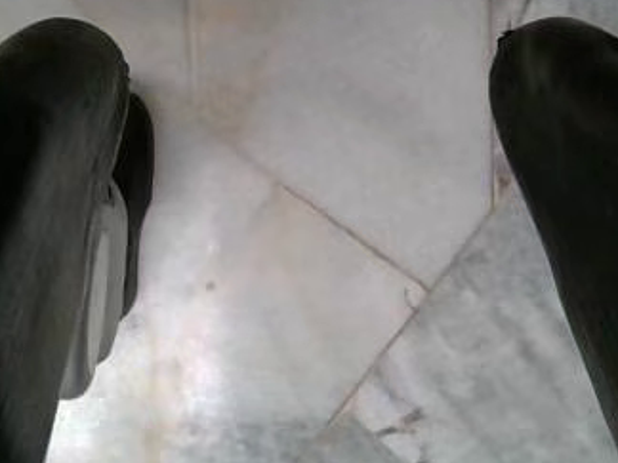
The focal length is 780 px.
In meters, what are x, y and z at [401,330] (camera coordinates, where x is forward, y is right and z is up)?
(0.675, 0.079, -0.083)

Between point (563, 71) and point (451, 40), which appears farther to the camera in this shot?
point (451, 40)

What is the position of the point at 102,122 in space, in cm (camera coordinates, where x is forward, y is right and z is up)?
(9.3, -2.5, 1.3)

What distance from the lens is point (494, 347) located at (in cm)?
68.5

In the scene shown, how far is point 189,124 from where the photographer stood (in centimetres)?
61.5

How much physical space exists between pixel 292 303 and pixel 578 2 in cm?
34.4

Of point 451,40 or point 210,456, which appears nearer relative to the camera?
point 451,40

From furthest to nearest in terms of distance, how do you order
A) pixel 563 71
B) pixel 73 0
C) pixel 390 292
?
1. pixel 390 292
2. pixel 73 0
3. pixel 563 71

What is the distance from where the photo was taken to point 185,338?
0.66 meters

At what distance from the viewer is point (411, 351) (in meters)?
0.68

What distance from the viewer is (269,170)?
2.060 ft

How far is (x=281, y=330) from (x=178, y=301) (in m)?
0.09

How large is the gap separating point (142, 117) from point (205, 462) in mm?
304

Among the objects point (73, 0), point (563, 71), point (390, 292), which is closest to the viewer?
point (563, 71)

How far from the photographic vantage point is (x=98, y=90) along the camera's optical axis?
0.09 meters

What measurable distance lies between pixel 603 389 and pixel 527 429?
26.09 inches

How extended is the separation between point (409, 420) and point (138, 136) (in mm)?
339

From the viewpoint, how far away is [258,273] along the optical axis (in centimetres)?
65.0

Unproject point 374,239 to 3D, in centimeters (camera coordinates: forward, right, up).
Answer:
(65.1, 5.5, -0.5)

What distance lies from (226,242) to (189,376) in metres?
0.12

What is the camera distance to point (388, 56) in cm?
61.5

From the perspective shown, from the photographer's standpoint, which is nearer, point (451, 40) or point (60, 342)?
point (60, 342)

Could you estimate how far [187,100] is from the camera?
611 millimetres
